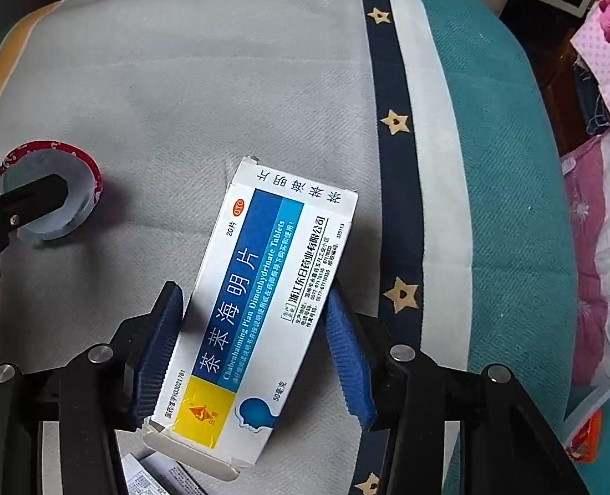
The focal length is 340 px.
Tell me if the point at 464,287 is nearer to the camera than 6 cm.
No
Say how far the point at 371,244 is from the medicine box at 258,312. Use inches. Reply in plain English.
The direct distance between the point at 371,244 and the medicine box at 258,312 works out to 2.5 in.
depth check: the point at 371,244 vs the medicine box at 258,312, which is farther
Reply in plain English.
Of the point at 371,244 and the medicine box at 258,312, the more remote from the camera is the point at 371,244.
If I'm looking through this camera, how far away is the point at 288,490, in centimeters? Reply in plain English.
The z-distance from the camera to the point at 288,490 is 12.8 cm.
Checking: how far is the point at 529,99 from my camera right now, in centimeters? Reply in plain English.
From the lens, the point at 529,99 is about 17.3 cm away.
